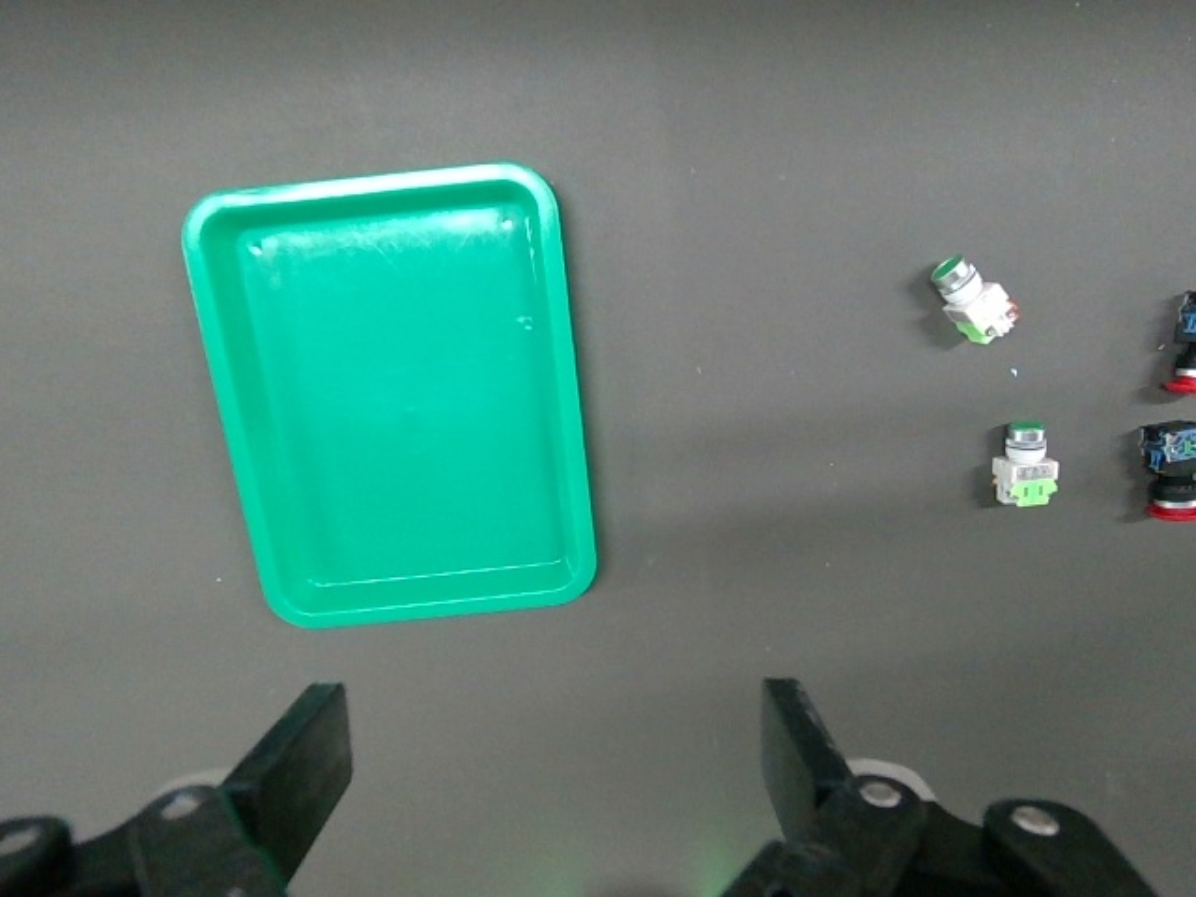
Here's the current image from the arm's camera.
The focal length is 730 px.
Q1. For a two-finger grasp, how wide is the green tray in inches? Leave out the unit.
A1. 10.4

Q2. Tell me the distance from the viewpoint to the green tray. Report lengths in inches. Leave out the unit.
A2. 21.6

